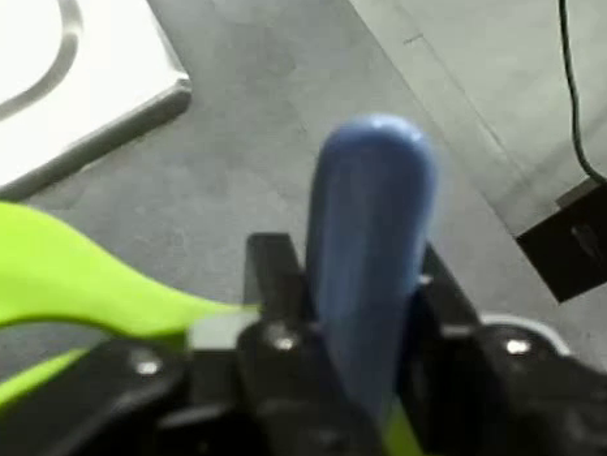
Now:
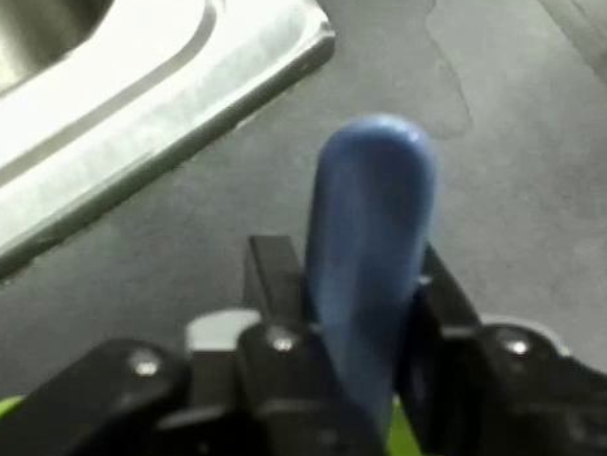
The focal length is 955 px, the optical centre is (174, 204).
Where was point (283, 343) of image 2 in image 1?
on the gripper
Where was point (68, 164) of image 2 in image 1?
out of view
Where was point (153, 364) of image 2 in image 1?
on the gripper
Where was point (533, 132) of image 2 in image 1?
hidden
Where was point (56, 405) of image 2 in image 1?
on the gripper
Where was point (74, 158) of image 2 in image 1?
out of view
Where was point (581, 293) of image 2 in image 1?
hidden
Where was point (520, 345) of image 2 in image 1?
on the gripper
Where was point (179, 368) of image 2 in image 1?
on the gripper
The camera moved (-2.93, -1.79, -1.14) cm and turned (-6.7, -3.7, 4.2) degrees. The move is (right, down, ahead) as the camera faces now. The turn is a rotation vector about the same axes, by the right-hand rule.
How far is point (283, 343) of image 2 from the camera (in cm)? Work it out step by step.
In image 1: it moves with the camera, so can't triangulate
Depth by eye: about 12.6 cm
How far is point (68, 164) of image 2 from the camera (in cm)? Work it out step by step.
In image 1: out of view, so can't triangulate
Depth by eye: about 27.4 cm
